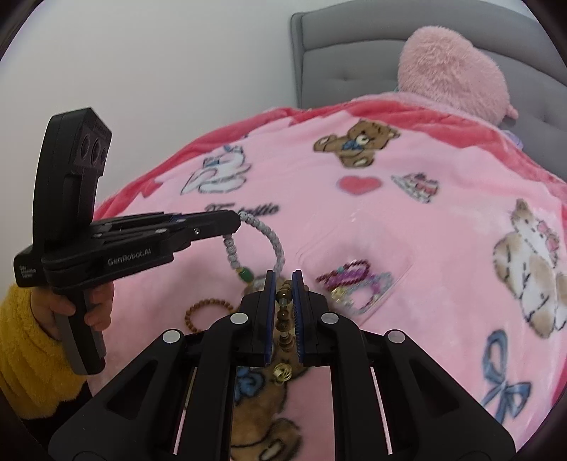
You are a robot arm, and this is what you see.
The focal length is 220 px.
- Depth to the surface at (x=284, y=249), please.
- roughly 31.6 centimeters
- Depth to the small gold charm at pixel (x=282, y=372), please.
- roughly 18.3 centimeters
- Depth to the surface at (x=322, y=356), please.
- roughly 6.5 centimeters
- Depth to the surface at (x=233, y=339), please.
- roughly 6.9 centimeters
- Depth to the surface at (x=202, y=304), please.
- roughly 26.9 centimeters
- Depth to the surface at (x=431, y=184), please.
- roughly 34.8 centimeters
